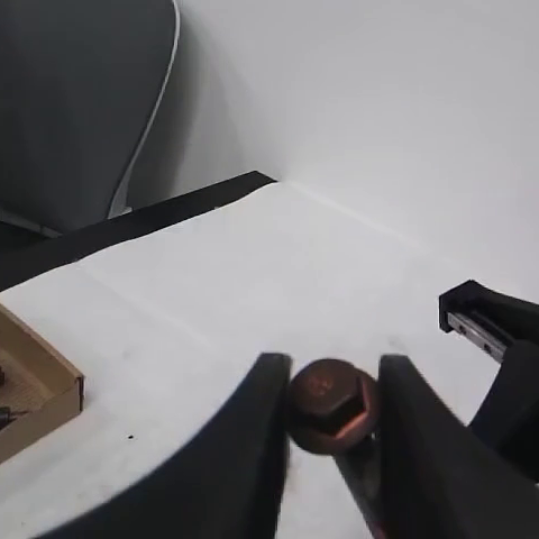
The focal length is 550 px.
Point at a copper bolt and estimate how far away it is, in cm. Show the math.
Location: (329, 400)
Opposite edges: (332, 358), (332, 456)
Size in pixels = 456 - 358 = 98 px
Real size: about 1.8 cm
Depth = focal length * real size / size in pixels = 550 * 1.8 / 98 = 10.1 cm
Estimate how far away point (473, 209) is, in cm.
75.9
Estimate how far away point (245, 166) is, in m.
0.981
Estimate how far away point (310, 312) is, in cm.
64.3
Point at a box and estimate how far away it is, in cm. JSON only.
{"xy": [35, 372], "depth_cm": 48.9}
